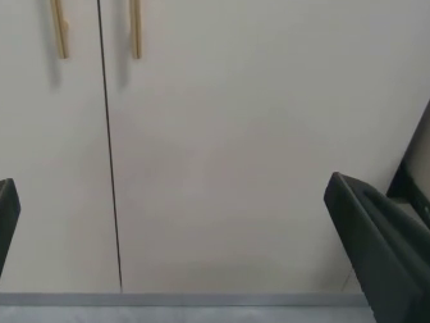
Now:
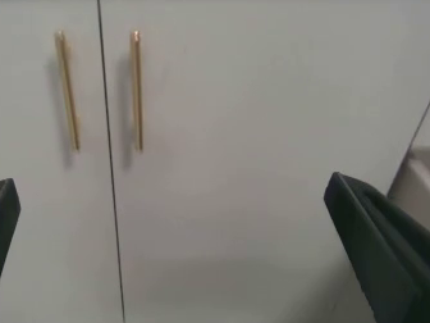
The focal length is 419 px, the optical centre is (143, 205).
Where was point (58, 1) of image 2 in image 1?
out of view
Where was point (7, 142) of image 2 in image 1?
out of view
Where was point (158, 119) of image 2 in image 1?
[156, 20]
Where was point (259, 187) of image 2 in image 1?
[271, 111]
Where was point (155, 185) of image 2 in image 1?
[154, 108]
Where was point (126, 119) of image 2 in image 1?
[119, 21]
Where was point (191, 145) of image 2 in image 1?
[195, 55]
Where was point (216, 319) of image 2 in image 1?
[222, 279]
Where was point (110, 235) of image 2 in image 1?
[104, 174]
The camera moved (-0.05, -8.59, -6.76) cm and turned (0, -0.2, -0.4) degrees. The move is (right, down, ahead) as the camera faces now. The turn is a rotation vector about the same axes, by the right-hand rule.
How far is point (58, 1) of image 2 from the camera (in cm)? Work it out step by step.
Same point in image 1: out of view, so can't triangulate
Estimated depth: about 40.1 cm
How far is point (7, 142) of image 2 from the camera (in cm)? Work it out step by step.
Same point in image 1: out of view, so can't triangulate
Estimated depth: about 51.5 cm
